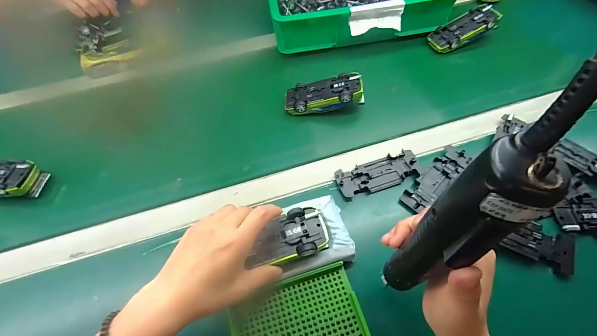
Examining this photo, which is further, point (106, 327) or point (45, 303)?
point (45, 303)

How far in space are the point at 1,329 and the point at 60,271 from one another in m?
0.120

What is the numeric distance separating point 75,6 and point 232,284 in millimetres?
648

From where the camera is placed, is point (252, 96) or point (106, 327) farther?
point (252, 96)

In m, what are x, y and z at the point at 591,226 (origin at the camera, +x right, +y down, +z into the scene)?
(0.360, 0.071, 0.333)

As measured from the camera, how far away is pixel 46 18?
0.647 metres

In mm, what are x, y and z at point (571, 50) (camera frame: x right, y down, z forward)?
(576, -249, 573)

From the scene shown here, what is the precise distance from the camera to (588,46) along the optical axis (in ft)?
1.821

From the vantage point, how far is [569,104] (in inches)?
4.43

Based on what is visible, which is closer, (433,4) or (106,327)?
(106,327)

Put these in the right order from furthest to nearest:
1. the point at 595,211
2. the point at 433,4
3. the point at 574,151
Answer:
the point at 433,4
the point at 574,151
the point at 595,211

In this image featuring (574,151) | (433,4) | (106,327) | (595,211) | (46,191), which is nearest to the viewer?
(106,327)

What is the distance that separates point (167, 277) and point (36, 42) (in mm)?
776

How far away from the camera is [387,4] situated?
0.501 meters

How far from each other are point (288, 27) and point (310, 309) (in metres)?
0.468

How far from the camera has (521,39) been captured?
2.051ft

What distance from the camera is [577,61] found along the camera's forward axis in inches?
22.08

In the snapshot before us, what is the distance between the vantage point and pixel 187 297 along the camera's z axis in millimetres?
223

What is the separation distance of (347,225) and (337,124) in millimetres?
214

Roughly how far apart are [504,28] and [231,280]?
805 mm

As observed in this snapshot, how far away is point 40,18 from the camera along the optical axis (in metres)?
0.645

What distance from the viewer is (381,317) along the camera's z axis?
1.005 feet

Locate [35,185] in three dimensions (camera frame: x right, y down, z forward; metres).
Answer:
(-0.389, 0.025, 0.402)
